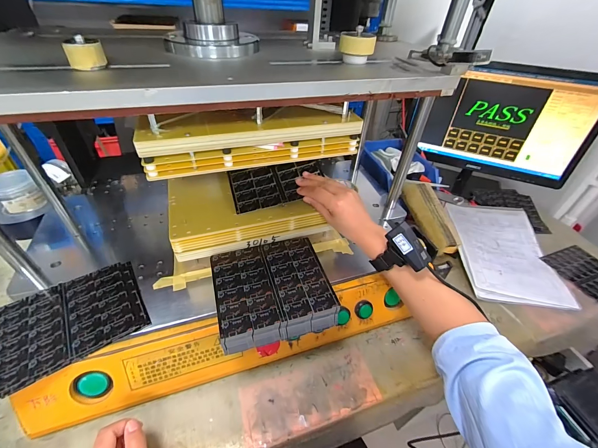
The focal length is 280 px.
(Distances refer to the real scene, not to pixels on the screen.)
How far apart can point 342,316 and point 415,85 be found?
0.350 meters

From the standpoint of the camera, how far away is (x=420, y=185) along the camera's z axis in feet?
2.264

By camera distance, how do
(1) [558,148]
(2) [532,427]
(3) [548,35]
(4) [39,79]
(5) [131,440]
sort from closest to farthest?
1. (2) [532,427]
2. (4) [39,79]
3. (5) [131,440]
4. (1) [558,148]
5. (3) [548,35]

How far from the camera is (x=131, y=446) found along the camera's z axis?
0.314m

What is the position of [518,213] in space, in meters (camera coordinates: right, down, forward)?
(0.578, -0.027, 0.731)

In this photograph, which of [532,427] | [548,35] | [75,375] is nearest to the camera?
[532,427]

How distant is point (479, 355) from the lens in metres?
0.334

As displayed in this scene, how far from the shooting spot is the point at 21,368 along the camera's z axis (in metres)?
0.344

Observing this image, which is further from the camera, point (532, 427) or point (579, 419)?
point (579, 419)

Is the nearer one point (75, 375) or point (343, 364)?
point (75, 375)

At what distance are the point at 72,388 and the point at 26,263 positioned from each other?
216 mm

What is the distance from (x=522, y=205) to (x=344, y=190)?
0.645 meters

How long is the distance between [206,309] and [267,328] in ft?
0.385

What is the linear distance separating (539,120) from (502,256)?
0.355m

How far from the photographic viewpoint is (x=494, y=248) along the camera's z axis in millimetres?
664

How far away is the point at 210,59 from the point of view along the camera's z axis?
392 millimetres

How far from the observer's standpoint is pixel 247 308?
0.379 metres

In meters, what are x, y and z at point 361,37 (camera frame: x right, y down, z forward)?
(0.081, -0.245, 0.364)

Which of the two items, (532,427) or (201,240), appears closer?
(532,427)

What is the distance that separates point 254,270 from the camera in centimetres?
42.8

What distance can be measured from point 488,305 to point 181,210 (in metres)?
0.603

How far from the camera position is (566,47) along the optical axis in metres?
0.795

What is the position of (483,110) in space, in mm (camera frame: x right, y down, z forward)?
(480, -295, 722)
